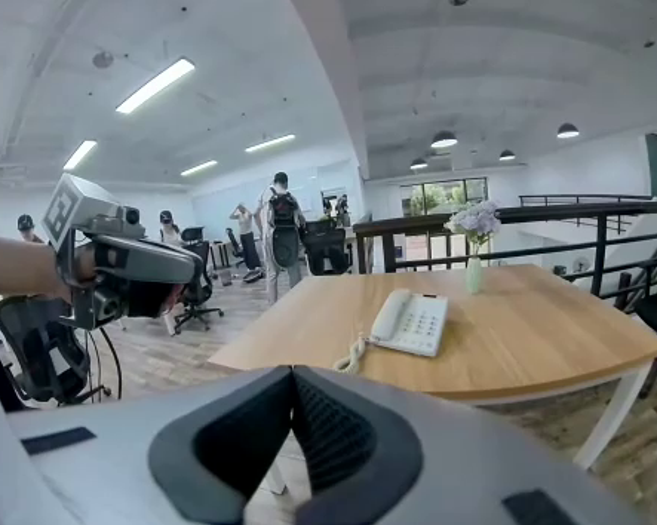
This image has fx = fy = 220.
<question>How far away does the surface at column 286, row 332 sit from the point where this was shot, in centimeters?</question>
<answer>67.6 cm</answer>
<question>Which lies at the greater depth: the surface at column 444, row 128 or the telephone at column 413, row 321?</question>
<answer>the surface at column 444, row 128</answer>
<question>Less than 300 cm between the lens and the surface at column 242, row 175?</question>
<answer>no</answer>
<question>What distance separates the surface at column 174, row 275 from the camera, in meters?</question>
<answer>0.172 m</answer>
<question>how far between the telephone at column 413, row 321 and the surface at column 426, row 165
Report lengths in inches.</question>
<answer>269.7 in</answer>
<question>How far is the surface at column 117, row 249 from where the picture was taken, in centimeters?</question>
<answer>14.9 cm</answer>
